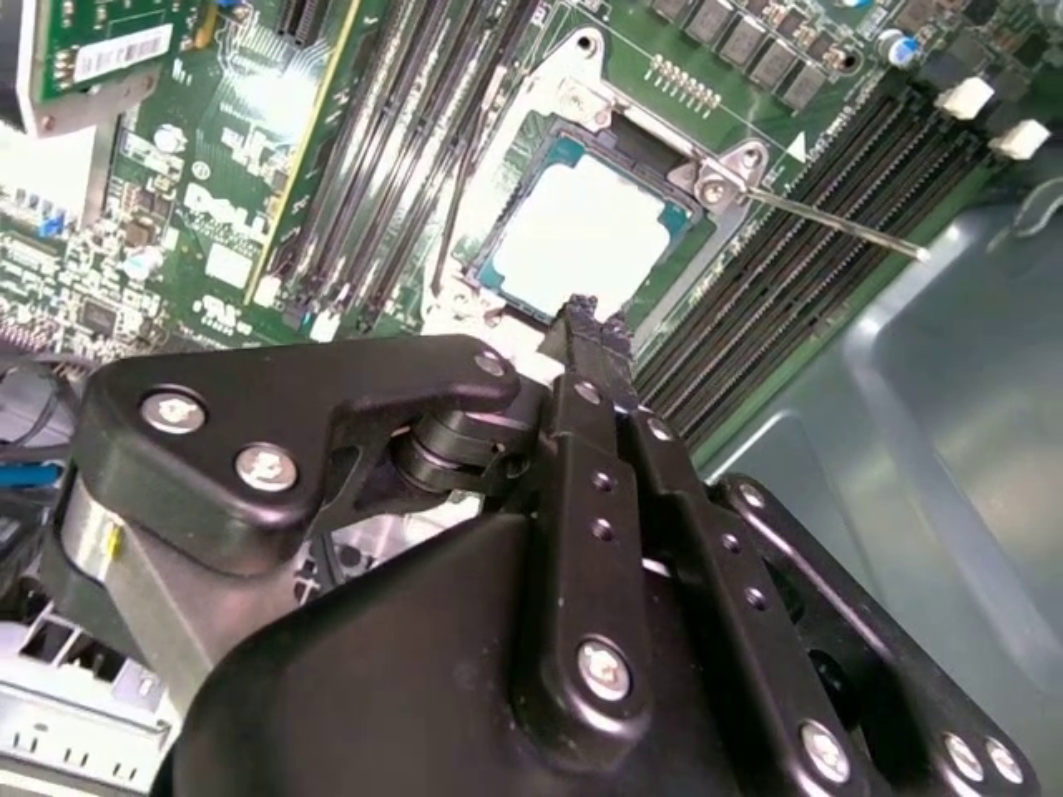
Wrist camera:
> Does a 20 mm opening suffice to grasp the cpu at (582, 233) across its width? True or false?
False.
> From this vantage point, how far off is the cpu at (582, 233)? Use a full sentence.
In this image, the depth of the cpu at (582, 233) is roughly 195 mm.
